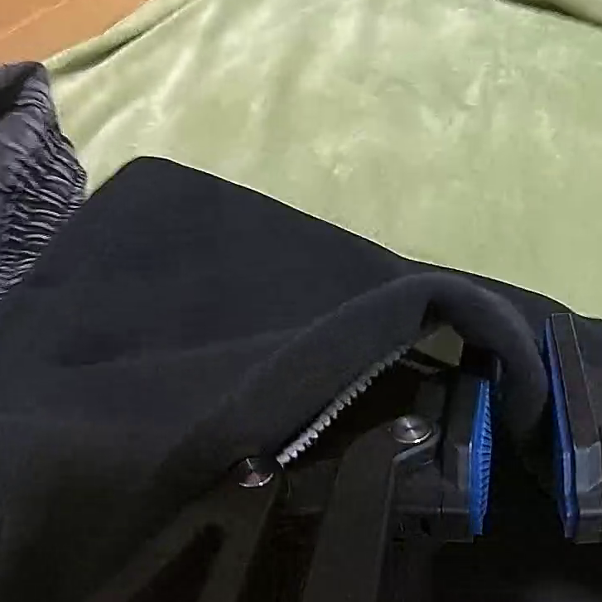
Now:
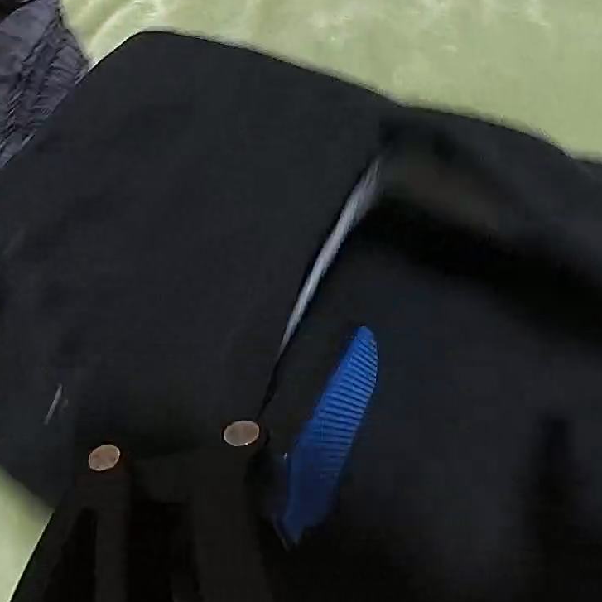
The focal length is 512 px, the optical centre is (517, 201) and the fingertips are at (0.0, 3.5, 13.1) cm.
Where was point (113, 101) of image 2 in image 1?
[110, 243]
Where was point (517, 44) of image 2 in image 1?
[526, 172]
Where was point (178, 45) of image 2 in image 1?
[177, 179]
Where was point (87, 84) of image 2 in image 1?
[83, 219]
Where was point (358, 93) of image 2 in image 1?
[363, 249]
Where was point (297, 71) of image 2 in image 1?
[301, 217]
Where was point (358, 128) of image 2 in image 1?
[364, 291]
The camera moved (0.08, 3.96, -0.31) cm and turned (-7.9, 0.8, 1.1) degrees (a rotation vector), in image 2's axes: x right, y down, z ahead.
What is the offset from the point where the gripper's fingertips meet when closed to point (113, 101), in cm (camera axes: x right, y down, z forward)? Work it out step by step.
In image 1: (110, 243)
Lens distortion: too large to triangulate
Depth by eye: about 17.0 cm
Right of the camera: about -17.8 cm
Down from the camera: about -4.4 cm
Offset = (right, down, depth) - fingertips = (-17.8, -4.4, 17.0) - (0.0, 3.5, 13.1) = (-17.8, -7.9, 3.9) cm
Would the fingertips close on that exact spot? no
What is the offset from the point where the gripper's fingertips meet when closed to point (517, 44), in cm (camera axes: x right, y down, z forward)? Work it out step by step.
In image 1: (526, 172)
Lens distortion: too large to triangulate
Depth by eye: about 30.9 cm
Right of the camera: about 0.0 cm
Down from the camera: about -9.8 cm
Offset = (right, down, depth) - fingertips = (0.0, -9.8, 30.9) - (0.0, 3.5, 13.1) = (0.0, -13.3, 17.8) cm
Would the fingertips close on that exact spot? no
